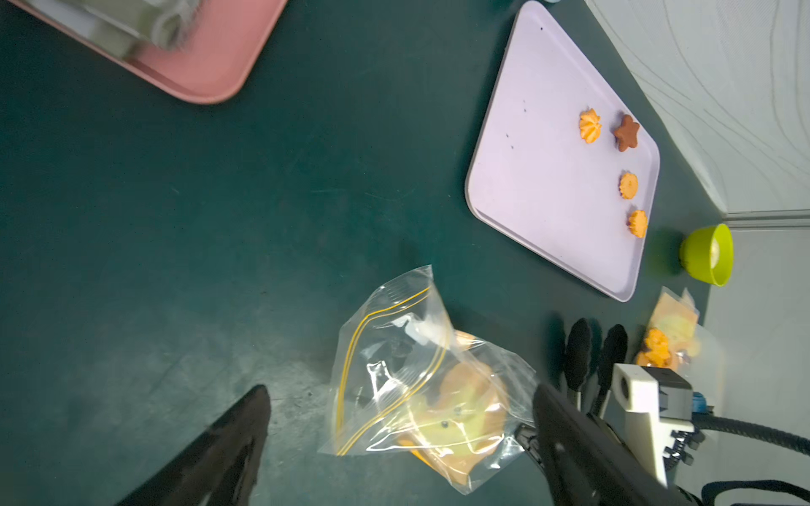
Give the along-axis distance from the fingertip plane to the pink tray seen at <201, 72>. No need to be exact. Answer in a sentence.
Only counting the approach direction, the pink tray seen at <201, 72> is forward of the fingertip plane by 17 cm.
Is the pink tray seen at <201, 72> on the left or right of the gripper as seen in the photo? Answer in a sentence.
Relative to the gripper, the pink tray seen at <201, 72> is on the left.
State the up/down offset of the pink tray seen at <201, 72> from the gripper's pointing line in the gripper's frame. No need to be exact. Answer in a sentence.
According to the wrist camera, the pink tray seen at <201, 72> sits relative to the claw's center line at 10 cm up.
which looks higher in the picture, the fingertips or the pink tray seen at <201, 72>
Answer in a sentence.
The pink tray seen at <201, 72> is higher in the picture.
